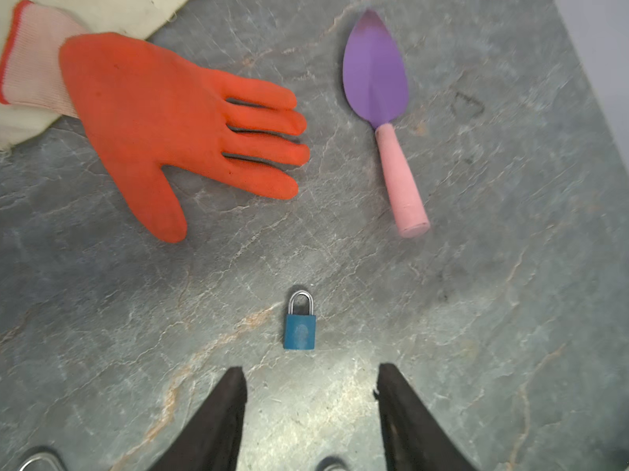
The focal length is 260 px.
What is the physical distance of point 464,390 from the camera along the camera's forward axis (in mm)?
252

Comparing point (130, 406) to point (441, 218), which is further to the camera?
point (441, 218)

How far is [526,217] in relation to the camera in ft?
1.005

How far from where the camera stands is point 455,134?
0.294 m

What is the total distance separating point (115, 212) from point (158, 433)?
149 millimetres

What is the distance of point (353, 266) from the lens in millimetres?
238

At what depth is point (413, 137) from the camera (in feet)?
0.907

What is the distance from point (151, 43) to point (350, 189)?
193 millimetres

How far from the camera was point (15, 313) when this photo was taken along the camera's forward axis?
0.166 m

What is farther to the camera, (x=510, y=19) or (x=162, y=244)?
(x=510, y=19)

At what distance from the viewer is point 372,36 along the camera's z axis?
0.262 meters

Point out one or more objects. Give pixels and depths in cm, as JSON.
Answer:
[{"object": "orange glove", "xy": [170, 122], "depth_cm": 18.9}, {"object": "small blue padlock", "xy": [300, 326], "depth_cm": 20.6}, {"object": "pink handle", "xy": [400, 182], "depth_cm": 23.0}]

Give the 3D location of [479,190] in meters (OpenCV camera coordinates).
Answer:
(0.178, -0.045, 0.291)

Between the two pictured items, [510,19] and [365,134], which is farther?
[510,19]

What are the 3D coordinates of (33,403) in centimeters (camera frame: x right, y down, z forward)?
(-17.7, 9.9, 16.3)

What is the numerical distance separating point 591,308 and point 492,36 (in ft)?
1.079

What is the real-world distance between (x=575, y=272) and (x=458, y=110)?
0.223 meters

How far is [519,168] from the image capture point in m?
0.314
